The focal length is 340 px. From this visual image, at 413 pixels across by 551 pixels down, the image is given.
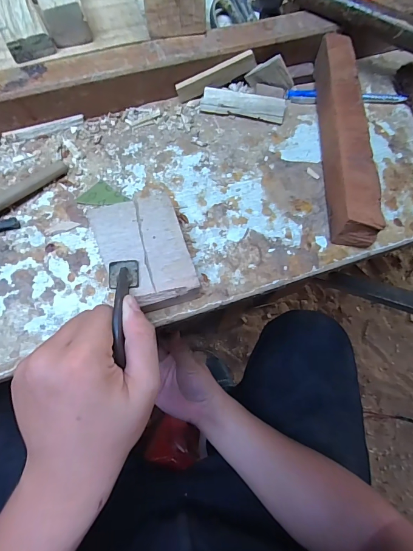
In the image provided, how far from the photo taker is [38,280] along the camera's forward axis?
29.4cm

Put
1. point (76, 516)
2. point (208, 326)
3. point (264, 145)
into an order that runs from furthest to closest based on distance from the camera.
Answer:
1. point (208, 326)
2. point (264, 145)
3. point (76, 516)

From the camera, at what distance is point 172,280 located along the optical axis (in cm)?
26.5

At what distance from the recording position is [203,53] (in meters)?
0.338

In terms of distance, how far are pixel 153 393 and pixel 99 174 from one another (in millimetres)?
220

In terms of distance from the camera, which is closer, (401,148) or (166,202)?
(166,202)

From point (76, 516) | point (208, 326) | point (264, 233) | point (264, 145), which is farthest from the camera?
point (208, 326)

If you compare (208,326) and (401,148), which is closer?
(401,148)

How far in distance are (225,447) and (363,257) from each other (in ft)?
0.944

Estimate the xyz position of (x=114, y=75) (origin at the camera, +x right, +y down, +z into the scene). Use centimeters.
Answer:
(-8.8, -19.1, 32.5)

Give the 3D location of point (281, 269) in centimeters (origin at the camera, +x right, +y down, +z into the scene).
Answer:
(6.8, -0.6, 31.0)

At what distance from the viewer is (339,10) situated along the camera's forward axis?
0.347 meters

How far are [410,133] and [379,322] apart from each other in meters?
0.855

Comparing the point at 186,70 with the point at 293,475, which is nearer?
the point at 186,70

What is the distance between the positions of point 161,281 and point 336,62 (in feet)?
0.944

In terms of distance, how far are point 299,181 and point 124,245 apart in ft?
0.618

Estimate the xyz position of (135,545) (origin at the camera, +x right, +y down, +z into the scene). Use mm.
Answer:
(-74, 283, 356)

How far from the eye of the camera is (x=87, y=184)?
33.0 centimetres

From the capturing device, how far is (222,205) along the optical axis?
33.1 cm

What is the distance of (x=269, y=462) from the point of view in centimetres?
40.4

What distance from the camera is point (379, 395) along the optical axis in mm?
1032

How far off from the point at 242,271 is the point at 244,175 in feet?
0.342

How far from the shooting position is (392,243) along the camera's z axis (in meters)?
0.324
